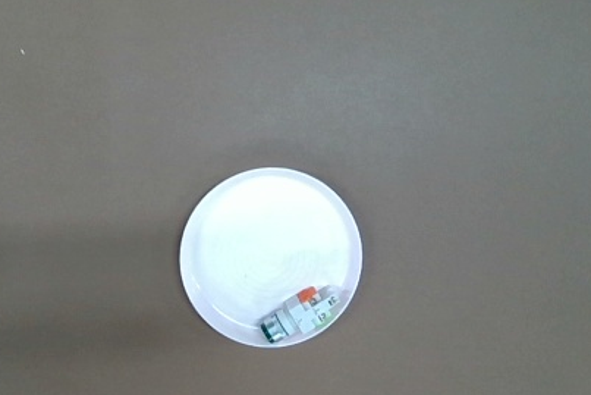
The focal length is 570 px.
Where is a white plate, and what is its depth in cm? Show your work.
Position in the image: (269, 235)
Edges: (181, 257), (361, 257)
Apparent span = 361 − 181 = 180 px
Real span ≈ 18.4 cm
Distance = focal length × real span / apparent span = 570 × 18.4 / 180 = 58.3 cm
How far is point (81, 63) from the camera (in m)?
0.56
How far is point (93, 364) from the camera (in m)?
0.62
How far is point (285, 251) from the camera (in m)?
0.59
